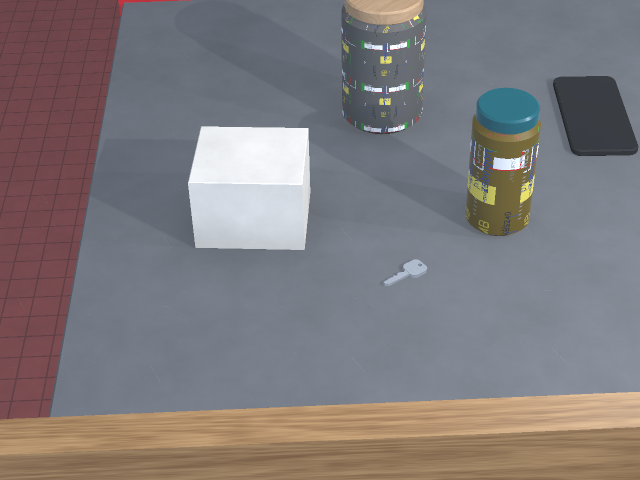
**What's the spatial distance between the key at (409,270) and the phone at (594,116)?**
0.317 m

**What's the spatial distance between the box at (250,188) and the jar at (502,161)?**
0.228 m

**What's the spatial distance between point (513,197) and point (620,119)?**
0.235 m

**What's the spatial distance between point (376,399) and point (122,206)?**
0.355 m

